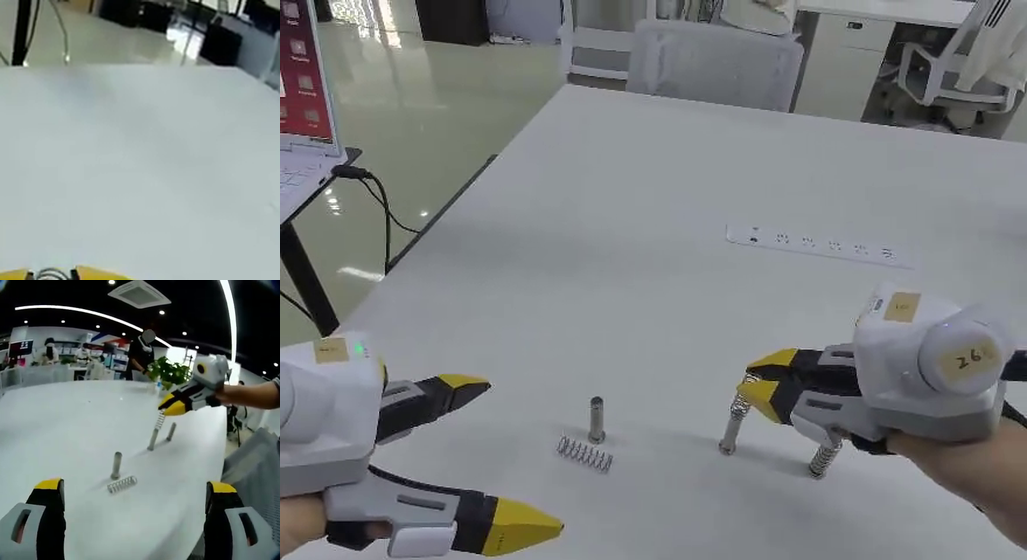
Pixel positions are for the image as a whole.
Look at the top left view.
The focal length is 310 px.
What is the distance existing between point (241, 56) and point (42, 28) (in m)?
2.84

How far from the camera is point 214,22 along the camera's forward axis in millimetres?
4589

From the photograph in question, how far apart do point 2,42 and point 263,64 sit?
3364 millimetres

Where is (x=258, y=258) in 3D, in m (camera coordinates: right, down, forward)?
(0.145, 0.130, 0.318)

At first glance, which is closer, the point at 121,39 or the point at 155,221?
the point at 155,221

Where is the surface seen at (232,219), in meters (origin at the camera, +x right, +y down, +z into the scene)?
(0.120, 0.095, 0.362)

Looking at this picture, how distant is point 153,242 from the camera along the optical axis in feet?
0.96

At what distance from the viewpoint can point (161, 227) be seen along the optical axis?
1.031ft

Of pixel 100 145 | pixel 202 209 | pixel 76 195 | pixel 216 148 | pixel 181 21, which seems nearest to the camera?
pixel 76 195

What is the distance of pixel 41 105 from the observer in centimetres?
44.5

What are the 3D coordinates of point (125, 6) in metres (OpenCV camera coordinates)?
(-0.134, -2.213, 4.838)

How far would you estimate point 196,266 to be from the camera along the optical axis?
0.28 meters

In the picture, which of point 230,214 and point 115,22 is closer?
point 230,214

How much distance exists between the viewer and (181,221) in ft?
1.09

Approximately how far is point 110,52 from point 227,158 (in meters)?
3.14

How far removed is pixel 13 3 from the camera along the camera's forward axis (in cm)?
380.6

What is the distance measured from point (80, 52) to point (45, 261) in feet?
10.21

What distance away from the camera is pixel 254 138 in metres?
0.60

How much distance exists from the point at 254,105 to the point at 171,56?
3.45m

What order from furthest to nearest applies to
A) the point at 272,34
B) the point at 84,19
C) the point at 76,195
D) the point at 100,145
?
the point at 84,19
the point at 272,34
the point at 100,145
the point at 76,195

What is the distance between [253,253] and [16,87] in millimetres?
423

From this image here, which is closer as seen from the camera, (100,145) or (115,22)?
(100,145)

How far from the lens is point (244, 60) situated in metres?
4.27
